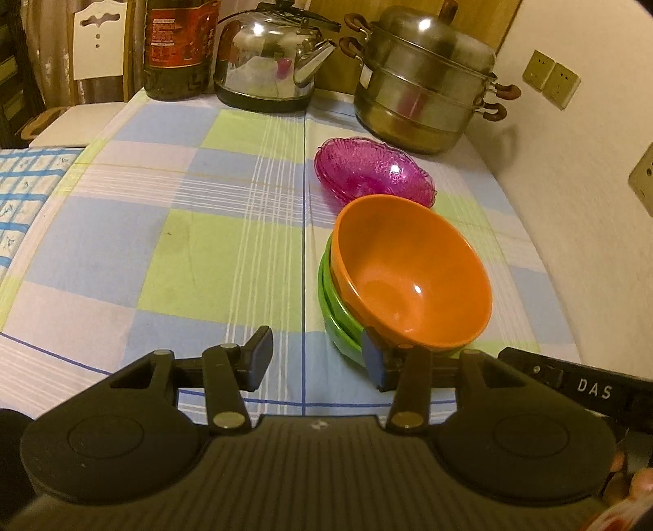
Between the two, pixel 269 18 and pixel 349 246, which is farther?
pixel 269 18

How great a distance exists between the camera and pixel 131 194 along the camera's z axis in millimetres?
356

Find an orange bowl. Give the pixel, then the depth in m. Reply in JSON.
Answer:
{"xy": [412, 274], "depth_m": 0.290}

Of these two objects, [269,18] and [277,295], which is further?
[269,18]

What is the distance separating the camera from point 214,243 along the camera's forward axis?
1.127 feet

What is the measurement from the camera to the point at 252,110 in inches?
21.72

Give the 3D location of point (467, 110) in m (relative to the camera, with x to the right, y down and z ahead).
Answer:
(0.292, -0.293, 0.495)

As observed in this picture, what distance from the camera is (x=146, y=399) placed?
6.1 cm

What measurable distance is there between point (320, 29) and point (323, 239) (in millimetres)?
477

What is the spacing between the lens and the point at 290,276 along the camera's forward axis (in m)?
0.34

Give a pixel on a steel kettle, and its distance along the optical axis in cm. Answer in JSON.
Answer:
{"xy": [269, 61], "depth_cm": 48.5}

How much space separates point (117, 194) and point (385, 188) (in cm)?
40.0

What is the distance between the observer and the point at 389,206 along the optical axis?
0.878ft

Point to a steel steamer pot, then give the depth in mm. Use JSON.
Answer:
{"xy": [425, 85], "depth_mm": 464}

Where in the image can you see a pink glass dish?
[372, 173]

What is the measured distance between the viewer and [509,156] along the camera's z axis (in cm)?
58.8

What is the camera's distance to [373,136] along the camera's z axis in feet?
1.93

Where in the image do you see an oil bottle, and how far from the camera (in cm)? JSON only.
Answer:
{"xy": [180, 48], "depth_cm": 43.8}

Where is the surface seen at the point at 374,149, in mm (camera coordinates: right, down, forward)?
(91, -180, 472)

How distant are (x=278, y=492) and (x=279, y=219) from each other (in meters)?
0.36

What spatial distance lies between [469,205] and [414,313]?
0.34 m

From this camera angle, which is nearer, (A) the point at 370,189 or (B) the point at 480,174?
(A) the point at 370,189
